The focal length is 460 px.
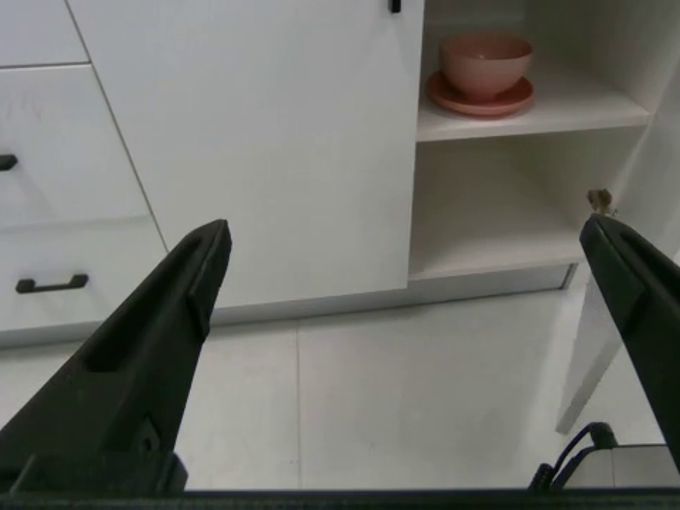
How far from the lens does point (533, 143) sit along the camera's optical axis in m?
1.02

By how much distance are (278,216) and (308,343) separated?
0.28m

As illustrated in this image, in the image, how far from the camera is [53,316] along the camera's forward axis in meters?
0.81

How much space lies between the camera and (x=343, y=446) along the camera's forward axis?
0.73 meters

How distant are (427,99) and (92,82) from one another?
0.46 meters

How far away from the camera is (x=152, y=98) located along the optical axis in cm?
59.1

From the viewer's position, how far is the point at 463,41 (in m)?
0.76

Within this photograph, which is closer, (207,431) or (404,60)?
(404,60)

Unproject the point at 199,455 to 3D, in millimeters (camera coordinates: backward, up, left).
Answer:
(-736, -313, 218)

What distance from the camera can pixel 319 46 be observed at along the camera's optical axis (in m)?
0.57

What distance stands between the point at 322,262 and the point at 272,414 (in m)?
0.26

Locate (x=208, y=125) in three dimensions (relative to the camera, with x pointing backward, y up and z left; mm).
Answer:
(-617, 167, 168)

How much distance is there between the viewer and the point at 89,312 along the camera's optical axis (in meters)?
0.81

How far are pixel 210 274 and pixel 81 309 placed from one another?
799 mm

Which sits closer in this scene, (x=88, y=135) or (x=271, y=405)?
(x=88, y=135)

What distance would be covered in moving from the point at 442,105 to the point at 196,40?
0.36 meters

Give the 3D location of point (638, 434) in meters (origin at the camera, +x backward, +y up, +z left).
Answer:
(-0.703, -0.289, -0.480)

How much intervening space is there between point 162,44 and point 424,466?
2.208ft

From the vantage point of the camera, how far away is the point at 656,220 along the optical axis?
687mm

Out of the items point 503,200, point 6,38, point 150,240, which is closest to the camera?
point 6,38

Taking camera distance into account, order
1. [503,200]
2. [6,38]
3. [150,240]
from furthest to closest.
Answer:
[503,200] > [150,240] > [6,38]

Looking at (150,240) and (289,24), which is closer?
(289,24)

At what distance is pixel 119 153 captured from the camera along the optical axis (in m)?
0.63
